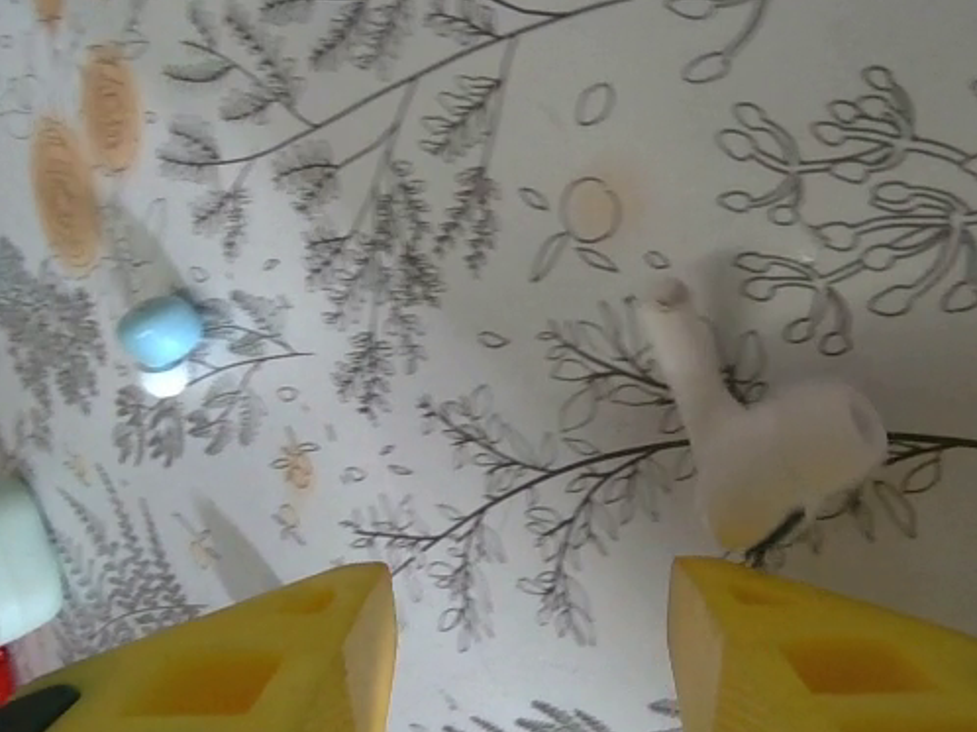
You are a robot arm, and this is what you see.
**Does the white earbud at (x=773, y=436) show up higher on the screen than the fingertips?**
Yes.

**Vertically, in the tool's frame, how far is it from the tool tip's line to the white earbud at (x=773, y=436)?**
1.8cm up.

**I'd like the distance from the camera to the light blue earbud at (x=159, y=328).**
16.6cm.

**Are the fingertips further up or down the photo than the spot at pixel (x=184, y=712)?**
Up.

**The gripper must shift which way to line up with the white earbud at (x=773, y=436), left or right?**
Right.

